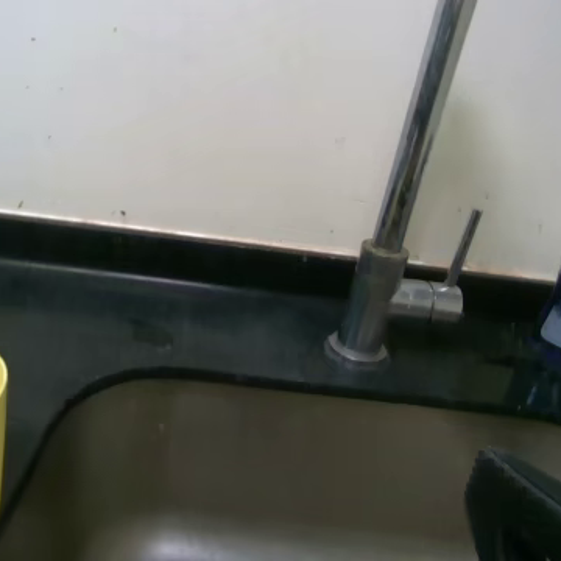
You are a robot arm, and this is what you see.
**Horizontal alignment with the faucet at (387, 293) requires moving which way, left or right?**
right

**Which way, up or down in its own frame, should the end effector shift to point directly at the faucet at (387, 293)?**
down

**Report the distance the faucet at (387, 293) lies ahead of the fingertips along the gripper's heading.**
approx. 27.8 cm

